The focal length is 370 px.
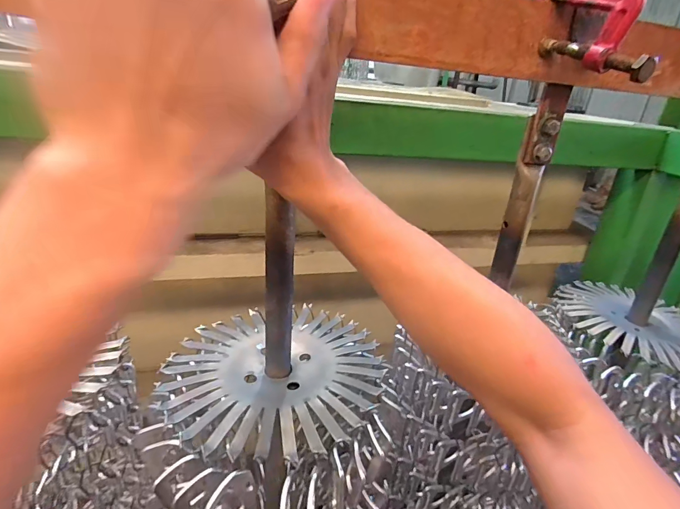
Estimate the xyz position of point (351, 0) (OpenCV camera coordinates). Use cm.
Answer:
(0.9, -16.9, 23.8)

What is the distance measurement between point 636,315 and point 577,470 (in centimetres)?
41.7

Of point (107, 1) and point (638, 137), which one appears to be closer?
point (107, 1)

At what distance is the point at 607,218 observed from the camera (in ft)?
2.630

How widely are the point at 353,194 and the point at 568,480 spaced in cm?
21.0

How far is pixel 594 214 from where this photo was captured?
33.24 inches

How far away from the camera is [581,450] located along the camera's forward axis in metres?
0.208

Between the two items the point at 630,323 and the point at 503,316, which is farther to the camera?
the point at 630,323

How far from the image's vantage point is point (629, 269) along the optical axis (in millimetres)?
746

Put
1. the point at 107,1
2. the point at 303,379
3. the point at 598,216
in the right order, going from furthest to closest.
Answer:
the point at 598,216, the point at 303,379, the point at 107,1

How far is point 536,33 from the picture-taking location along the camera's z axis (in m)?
0.283

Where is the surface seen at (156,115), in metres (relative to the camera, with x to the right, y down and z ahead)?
(-0.066, -0.051, 0.140)

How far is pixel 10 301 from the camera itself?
0.436 ft

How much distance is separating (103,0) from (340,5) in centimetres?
14.7

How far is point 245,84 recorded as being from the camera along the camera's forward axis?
15.0 cm

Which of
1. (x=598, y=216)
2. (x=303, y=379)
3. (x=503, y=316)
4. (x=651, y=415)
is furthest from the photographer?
(x=598, y=216)

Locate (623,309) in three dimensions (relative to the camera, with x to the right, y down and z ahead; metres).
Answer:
(0.418, 0.081, 0.523)

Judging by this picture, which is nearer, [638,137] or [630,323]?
[630,323]

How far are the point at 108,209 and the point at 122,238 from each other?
11mm

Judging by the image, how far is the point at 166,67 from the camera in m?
0.135

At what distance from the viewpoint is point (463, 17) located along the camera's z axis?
0.266m

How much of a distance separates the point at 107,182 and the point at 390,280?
165 millimetres

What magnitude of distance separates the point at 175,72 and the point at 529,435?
0.272 m
